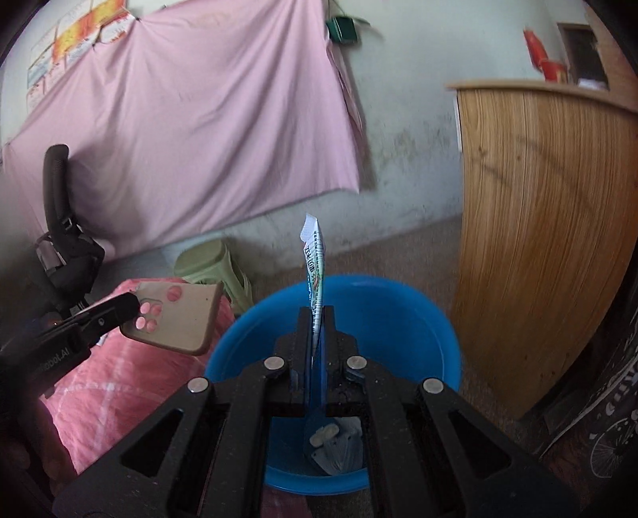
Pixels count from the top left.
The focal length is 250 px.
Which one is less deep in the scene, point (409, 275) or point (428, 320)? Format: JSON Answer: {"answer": "point (428, 320)"}
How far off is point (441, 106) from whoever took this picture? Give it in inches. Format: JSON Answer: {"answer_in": 40.3}
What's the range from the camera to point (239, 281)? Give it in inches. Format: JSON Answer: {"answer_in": 39.0}
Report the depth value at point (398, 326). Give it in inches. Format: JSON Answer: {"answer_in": 11.5}
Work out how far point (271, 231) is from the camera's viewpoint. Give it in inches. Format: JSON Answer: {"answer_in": 45.2}
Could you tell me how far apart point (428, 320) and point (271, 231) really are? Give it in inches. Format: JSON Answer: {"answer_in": 38.7}
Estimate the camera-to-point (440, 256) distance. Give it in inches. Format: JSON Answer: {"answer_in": 42.6}
